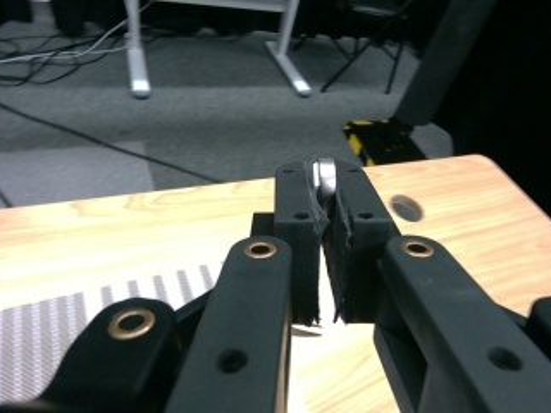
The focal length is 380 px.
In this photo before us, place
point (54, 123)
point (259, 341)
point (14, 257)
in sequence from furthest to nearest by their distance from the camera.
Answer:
1. point (54, 123)
2. point (14, 257)
3. point (259, 341)

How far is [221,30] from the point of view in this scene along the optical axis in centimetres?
218.8

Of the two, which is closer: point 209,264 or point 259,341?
point 259,341

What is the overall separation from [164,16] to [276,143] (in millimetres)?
1036

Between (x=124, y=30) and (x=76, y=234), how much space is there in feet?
6.228

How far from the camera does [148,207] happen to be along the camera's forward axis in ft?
1.376

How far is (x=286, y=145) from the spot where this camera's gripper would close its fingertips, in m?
1.540

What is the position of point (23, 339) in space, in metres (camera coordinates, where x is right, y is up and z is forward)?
(-0.200, -0.106, 0.306)

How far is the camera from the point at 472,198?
55.9 cm

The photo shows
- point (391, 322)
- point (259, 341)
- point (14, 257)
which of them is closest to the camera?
point (259, 341)

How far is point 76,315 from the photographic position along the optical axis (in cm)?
32.7

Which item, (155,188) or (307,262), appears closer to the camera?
(307,262)

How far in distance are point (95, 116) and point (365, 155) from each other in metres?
1.127

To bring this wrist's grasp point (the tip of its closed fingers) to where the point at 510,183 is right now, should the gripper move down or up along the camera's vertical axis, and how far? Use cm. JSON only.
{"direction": "up", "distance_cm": 3.5}

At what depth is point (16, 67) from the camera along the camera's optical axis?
5.302 ft

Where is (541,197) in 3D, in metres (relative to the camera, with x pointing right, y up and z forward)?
(0.893, 0.032, 1.201)

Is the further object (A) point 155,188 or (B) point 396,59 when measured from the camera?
(B) point 396,59

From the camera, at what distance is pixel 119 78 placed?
1.708 meters

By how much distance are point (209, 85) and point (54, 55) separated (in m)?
0.690

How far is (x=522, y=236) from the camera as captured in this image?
525 millimetres

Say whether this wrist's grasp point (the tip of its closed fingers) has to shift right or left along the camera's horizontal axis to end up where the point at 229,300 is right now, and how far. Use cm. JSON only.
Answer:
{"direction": "left", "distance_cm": 1.8}

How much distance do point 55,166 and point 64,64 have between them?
2.149 ft

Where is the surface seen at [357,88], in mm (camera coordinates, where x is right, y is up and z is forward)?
(466, 669, 2096)

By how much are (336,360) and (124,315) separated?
0.322 meters

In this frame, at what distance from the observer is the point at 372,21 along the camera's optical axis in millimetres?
2316

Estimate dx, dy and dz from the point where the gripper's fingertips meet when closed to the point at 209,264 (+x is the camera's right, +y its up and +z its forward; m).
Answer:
(-0.078, -0.064, 0.280)

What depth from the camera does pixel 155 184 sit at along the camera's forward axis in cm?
133.6
